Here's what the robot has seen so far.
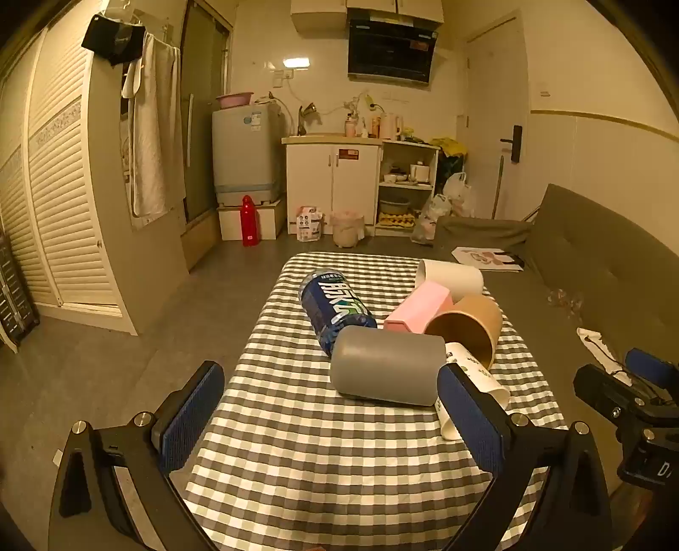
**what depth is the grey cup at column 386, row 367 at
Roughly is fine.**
Close to 9 inches.

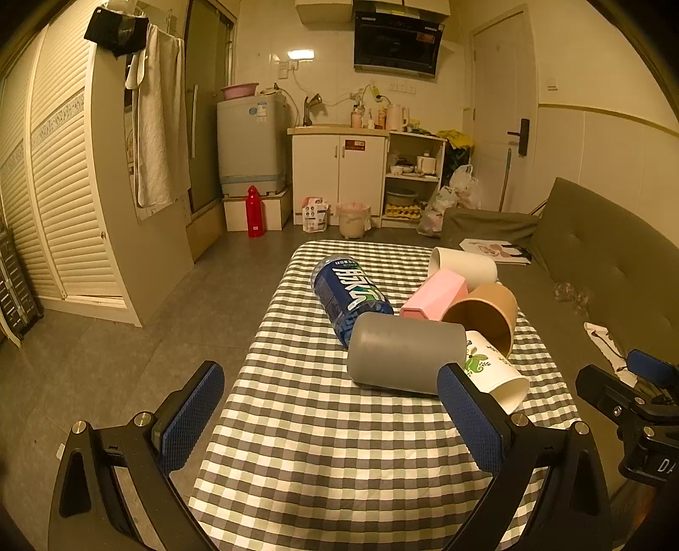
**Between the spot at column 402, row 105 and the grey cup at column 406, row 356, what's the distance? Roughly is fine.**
I'd say 95 inches.

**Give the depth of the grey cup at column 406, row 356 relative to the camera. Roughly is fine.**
Somewhere near 8 inches.

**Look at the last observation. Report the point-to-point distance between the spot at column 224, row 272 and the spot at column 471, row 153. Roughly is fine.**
Best guess: 86 inches.

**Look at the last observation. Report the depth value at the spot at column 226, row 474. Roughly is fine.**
Approximately 6 inches.

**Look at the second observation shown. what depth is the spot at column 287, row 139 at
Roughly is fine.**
Looks like 72 inches.

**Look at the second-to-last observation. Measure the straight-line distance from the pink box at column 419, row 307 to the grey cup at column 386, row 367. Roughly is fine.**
Just about 4 inches.

